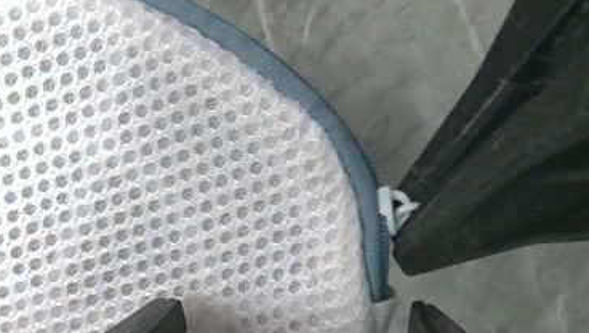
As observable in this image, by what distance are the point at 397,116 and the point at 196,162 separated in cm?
14.9

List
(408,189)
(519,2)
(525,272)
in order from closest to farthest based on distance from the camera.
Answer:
(519,2) < (408,189) < (525,272)

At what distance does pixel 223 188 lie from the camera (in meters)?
0.144

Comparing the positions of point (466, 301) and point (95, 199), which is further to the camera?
point (466, 301)

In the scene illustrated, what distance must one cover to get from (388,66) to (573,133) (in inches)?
6.81

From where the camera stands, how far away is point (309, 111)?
5.55 inches

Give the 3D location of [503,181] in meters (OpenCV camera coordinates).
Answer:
(0.037, 0.003, 0.122)

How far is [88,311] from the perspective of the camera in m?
0.151

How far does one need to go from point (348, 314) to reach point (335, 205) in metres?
0.022

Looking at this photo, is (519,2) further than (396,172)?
No

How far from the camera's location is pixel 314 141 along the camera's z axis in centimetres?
13.9

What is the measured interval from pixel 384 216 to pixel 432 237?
0.036ft

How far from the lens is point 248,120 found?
14.1 centimetres

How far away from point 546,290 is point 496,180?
0.169 metres

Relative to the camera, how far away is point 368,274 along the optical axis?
140 millimetres

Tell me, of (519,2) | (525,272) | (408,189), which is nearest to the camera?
(519,2)

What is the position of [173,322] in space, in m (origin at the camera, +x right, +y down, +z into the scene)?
(-0.024, 0.032, 0.138)

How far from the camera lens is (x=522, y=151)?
117 mm

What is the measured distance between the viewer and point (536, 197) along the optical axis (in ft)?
0.426

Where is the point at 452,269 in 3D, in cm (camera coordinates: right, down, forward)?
(6.4, 4.2, 27.4)

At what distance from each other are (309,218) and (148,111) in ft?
0.130

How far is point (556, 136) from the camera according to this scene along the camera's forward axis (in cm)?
11.1

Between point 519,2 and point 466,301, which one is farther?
point 466,301
